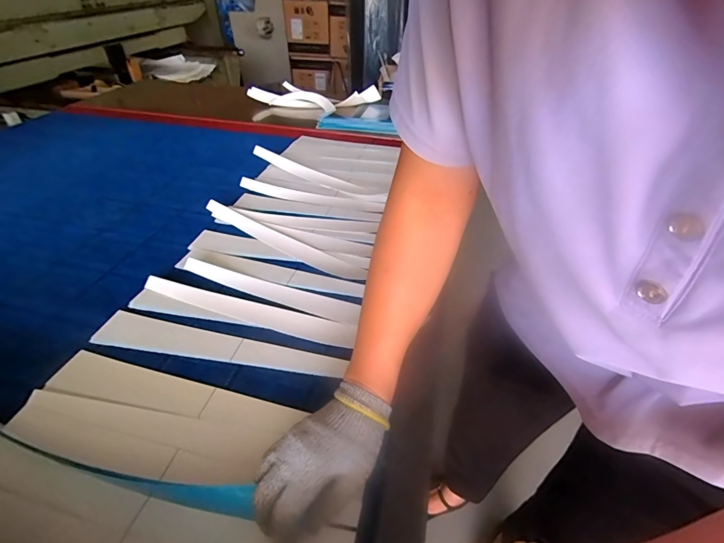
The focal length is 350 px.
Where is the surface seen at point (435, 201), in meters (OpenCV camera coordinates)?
(0.070, -0.067, 0.334)

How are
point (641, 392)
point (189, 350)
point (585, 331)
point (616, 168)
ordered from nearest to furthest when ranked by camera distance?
point (616, 168)
point (585, 331)
point (641, 392)
point (189, 350)

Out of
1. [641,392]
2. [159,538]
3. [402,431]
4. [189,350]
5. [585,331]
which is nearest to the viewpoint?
[585,331]

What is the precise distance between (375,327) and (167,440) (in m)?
0.262

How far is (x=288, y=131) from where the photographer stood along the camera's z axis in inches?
42.26

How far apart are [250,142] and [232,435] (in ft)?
2.784

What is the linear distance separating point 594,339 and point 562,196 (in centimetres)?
11.3

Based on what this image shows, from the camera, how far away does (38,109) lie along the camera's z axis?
6.528 ft

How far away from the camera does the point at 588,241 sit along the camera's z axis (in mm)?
194

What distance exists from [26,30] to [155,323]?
96.83 inches

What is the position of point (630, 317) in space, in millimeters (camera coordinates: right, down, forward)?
(154, 26, 201)

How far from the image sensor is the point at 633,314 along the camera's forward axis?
0.650 feet

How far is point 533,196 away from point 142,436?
45.1cm

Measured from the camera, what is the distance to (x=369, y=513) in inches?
13.28

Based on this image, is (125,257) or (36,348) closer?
(36,348)

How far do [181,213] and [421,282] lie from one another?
59.8 cm

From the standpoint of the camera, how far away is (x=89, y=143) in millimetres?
1029

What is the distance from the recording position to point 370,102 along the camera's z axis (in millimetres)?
1256

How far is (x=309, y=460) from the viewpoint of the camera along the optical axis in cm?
29.3

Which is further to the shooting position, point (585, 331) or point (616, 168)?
point (585, 331)

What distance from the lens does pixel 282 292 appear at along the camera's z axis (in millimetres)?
555

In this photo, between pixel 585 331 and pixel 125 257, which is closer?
pixel 585 331

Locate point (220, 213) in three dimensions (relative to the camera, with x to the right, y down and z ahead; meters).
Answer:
(-0.275, -0.113, 0.684)
